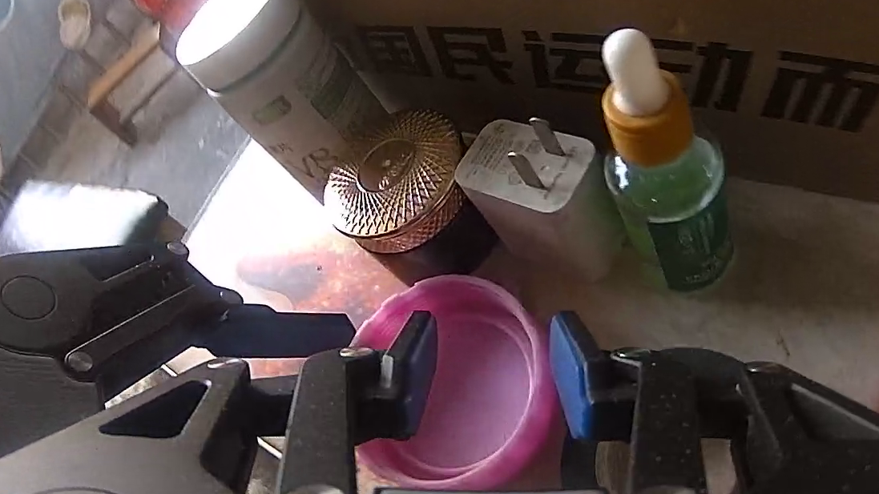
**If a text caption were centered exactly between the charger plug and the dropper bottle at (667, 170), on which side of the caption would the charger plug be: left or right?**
left

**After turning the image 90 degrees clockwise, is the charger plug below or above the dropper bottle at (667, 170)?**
above

